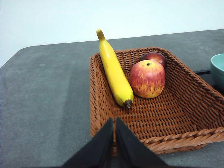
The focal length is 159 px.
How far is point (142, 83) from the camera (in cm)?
29.6
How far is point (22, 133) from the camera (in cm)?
27.2
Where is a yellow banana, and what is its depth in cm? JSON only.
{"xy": [114, 71], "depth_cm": 33.0}
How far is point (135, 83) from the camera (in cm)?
30.5
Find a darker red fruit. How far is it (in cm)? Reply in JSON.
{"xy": [154, 56], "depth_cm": 35.2}
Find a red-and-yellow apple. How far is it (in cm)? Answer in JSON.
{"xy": [147, 78], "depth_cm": 29.1}
